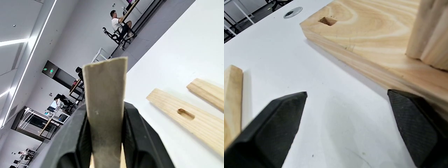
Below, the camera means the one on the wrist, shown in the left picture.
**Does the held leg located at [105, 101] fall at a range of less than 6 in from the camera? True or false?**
True

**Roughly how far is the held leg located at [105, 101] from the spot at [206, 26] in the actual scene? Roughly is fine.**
14 in

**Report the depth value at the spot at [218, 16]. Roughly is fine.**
10 in

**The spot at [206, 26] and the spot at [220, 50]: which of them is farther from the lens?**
The spot at [206, 26]

